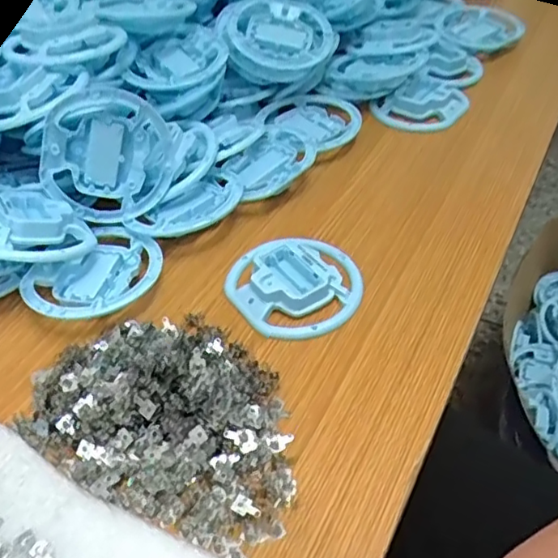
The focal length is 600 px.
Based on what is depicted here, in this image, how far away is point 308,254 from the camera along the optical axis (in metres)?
0.46

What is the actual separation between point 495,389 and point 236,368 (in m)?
0.99

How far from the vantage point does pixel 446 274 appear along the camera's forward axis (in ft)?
1.51

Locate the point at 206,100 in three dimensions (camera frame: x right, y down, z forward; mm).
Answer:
(-70, -172, 576)

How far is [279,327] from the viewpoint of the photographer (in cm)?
43.1

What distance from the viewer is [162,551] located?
314 mm

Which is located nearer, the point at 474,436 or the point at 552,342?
the point at 474,436

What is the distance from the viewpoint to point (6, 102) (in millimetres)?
463

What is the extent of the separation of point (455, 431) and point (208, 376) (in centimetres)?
23.5

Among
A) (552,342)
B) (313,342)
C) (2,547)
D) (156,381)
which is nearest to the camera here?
(2,547)

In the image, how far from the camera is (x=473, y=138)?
647 mm

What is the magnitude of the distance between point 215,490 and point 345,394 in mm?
107

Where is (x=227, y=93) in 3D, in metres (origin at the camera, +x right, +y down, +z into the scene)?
(-0.054, -0.195, 0.626)

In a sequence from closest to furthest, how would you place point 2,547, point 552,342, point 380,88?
1. point 2,547
2. point 380,88
3. point 552,342

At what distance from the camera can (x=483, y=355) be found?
128.1 cm

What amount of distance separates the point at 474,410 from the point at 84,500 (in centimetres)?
106.1

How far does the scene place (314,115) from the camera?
2.020ft

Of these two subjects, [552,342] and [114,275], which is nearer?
[114,275]

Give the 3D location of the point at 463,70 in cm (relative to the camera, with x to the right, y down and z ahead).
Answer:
(19.8, -22.3, 64.0)

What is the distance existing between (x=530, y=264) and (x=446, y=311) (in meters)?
0.66

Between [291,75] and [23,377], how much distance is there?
15.18 inches

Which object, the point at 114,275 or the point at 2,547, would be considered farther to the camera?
the point at 114,275

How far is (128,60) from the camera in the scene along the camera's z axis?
21.62 inches
